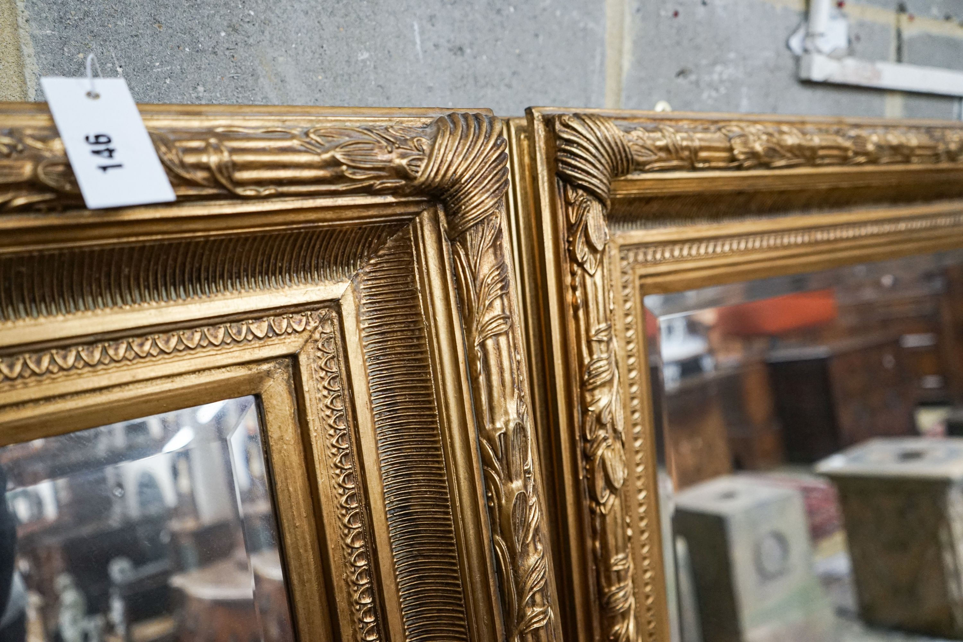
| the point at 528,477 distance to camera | 63.6 cm |
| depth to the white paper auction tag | 50.2 cm |
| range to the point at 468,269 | 61.9 cm |
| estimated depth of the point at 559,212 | 66.9 cm |
